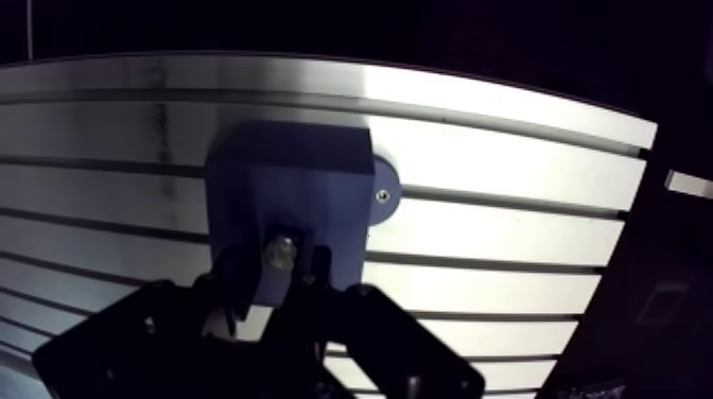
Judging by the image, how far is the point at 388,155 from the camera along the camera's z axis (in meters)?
0.239

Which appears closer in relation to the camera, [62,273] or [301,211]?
[301,211]

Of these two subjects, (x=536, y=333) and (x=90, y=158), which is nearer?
(x=90, y=158)

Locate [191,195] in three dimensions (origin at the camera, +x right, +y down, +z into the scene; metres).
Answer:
(-0.105, -0.010, 0.252)

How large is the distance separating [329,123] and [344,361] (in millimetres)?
197

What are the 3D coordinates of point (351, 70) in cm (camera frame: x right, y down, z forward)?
(0.0, -7.7, 21.6)

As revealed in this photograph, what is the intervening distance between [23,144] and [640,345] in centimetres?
246.4

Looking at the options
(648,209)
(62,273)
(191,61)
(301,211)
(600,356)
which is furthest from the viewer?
(600,356)

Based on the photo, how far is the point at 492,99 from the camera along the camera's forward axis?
8.74 inches

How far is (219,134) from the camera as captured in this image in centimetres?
23.3

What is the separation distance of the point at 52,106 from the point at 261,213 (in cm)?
19.0

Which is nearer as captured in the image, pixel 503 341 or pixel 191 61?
pixel 191 61

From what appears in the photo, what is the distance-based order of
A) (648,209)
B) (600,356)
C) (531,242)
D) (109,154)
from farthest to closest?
(600,356) → (648,209) → (531,242) → (109,154)

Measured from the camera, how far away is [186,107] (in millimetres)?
225

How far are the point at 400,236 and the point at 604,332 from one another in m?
1.918

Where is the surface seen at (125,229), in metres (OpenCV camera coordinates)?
(-0.169, 0.014, 0.269)

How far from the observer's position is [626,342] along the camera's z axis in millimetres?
1686

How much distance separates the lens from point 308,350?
0.098 meters

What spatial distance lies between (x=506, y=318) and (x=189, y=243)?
25.0 centimetres

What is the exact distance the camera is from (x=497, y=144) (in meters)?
0.234

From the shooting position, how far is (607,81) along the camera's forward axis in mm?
941

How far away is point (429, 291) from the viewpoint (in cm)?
28.6

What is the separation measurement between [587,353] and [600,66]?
1454 mm
